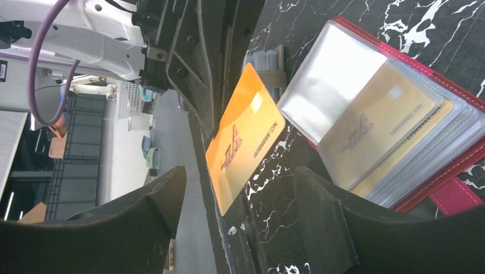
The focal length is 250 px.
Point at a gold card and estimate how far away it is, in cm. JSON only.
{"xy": [391, 107], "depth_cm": 16.5}
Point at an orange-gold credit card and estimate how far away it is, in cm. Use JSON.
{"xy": [251, 124], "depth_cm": 13.3}
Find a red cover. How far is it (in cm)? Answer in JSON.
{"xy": [473, 154], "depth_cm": 14.8}
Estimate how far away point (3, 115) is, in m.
2.523
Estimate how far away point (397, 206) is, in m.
0.172
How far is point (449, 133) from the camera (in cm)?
13.9
